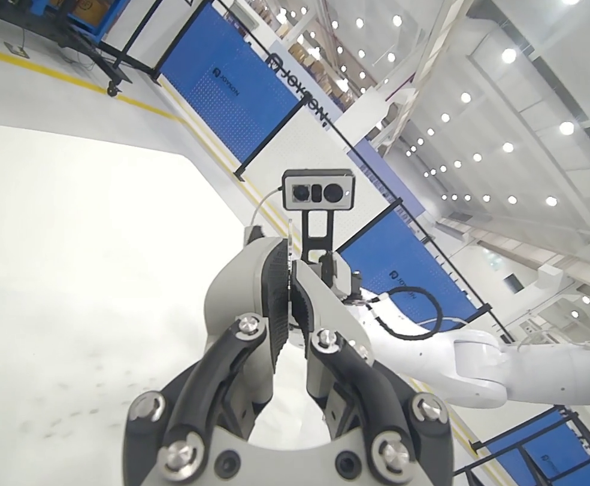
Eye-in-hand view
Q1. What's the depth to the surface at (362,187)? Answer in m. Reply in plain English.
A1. Along the camera's viewing axis, the surface at (362,187) is 2.9 metres out.

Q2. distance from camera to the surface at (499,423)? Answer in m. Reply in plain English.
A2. In camera coordinates, the surface at (499,423) has a depth of 3.3 metres.

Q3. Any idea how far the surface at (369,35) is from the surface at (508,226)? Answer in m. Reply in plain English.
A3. The direct distance between the surface at (369,35) and the surface at (508,226) works out to 4.8 metres.

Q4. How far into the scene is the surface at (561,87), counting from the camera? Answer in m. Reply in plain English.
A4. From where the picture was taken, the surface at (561,87) is about 3.6 metres away.

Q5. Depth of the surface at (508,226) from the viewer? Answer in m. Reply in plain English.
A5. Along the camera's viewing axis, the surface at (508,226) is 5.9 metres out.

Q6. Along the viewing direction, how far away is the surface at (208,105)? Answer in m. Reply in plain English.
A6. The distance between the lens and the surface at (208,105) is 2.9 metres.

